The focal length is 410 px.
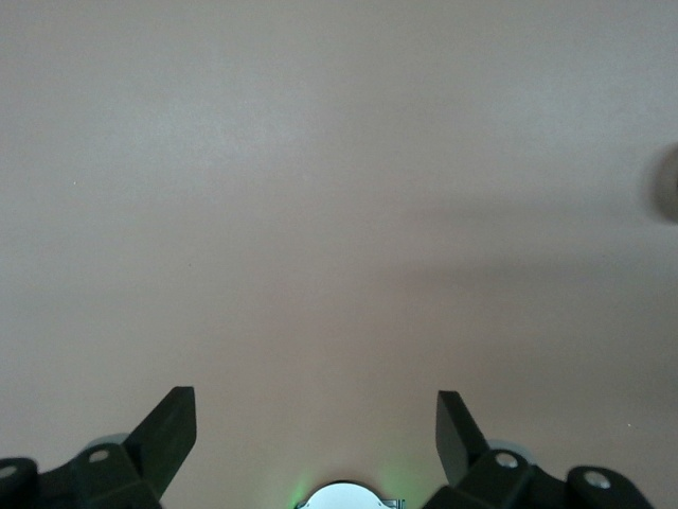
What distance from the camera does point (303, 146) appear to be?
0.589m

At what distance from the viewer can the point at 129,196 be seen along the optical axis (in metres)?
0.611

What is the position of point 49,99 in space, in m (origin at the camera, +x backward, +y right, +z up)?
(-0.583, -0.420, 0.229)

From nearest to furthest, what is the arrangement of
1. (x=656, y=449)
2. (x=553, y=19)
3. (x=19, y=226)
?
(x=553, y=19)
(x=19, y=226)
(x=656, y=449)

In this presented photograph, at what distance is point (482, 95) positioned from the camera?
568mm

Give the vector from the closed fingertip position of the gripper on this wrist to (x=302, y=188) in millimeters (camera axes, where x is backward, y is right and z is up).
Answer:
(-438, -48, 166)

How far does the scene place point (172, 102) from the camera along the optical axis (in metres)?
0.580

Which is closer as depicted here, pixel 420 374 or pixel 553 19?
pixel 553 19

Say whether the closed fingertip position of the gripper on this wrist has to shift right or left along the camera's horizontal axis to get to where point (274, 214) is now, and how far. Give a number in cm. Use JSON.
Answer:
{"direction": "left", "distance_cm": 9.0}

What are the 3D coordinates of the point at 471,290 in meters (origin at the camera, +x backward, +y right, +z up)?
(-0.630, 0.199, -0.048)

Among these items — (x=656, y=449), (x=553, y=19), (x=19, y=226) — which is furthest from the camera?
(x=656, y=449)

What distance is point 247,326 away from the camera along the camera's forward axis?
652mm

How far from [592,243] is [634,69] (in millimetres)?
243

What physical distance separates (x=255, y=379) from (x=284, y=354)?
0.216 feet

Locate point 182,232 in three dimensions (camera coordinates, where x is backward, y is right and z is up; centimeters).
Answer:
(-62.1, -24.2, 4.0)

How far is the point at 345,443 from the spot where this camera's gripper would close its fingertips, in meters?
0.589

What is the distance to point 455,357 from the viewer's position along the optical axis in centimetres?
65.6

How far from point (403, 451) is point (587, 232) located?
1.505 ft

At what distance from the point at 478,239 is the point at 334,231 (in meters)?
0.215

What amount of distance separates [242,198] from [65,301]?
33.7 cm

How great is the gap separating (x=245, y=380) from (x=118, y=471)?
602mm

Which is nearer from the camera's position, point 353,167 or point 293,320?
point 353,167

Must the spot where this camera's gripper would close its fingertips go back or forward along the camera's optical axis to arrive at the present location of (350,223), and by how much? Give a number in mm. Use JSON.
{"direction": "forward", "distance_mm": 448}

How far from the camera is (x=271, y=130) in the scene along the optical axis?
23.05 inches

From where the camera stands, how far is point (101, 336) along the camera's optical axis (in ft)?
2.175

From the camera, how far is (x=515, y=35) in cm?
55.0

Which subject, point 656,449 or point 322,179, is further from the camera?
point 656,449
